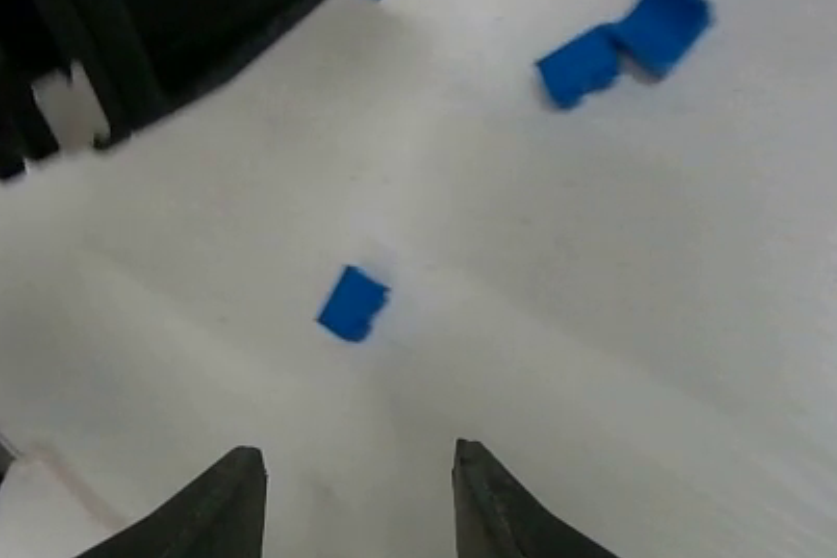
If x-coordinates increased from the right edge toward the left edge, would the tiny dark blue lego located at (671, 15) have a higher x-coordinate than the tiny blue brick located at (357, 298)?
No.
Suppose a tracker confused the two and placed the tiny blue brick located at (357, 298) at the tiny dark blue lego located at (671, 15)'s location. In the image, is its error toward the left or right?
Right.
